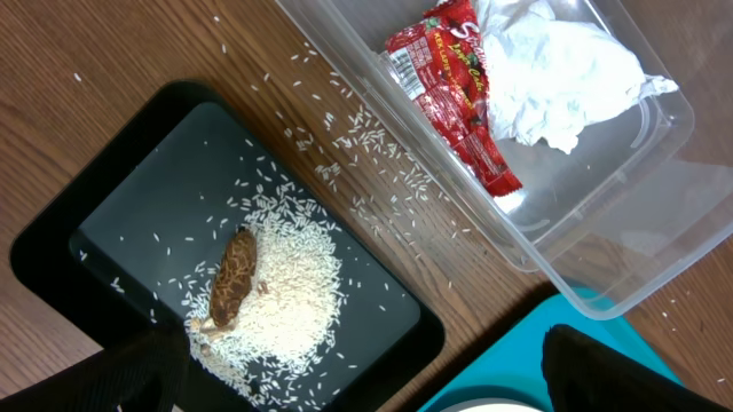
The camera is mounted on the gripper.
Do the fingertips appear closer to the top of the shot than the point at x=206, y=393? yes
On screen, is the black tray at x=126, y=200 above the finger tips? yes
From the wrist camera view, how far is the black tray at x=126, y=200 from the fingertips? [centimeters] roughly 26.5 centimetres
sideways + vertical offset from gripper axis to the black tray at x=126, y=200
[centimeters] left 18.4 centimetres and down 4.8 centimetres
